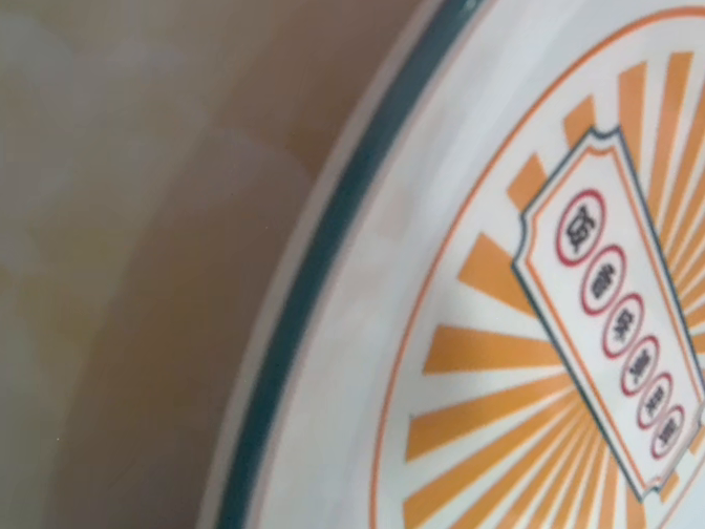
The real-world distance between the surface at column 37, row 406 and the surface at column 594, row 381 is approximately 98 mm.
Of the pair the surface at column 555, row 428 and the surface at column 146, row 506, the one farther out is the surface at column 555, row 428.
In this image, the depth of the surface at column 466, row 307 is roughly 106 mm.
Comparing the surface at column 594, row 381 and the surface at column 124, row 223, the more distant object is the surface at column 594, row 381.
